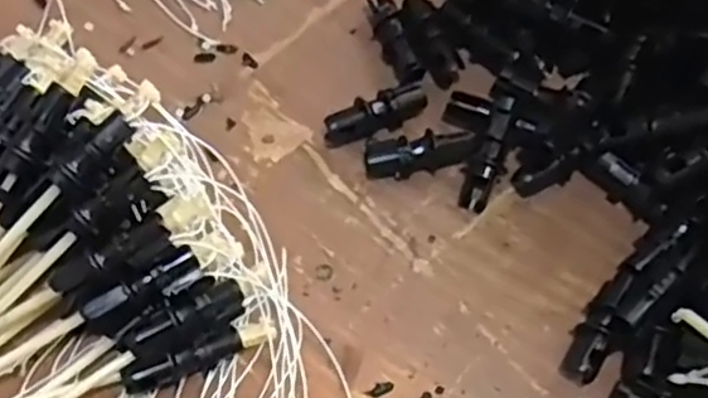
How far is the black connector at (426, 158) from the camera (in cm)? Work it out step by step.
Opposite edges: (363, 162), (475, 142)
True span ≈ 7.0 cm
Apparent span = sqrt((475 - 363)^2 + (162 - 142)^2) = 114 px
Focal length ≈ 800 px
Depth = focal length * true span / apparent span = 800 * 7.0 / 114 = 49.1 cm
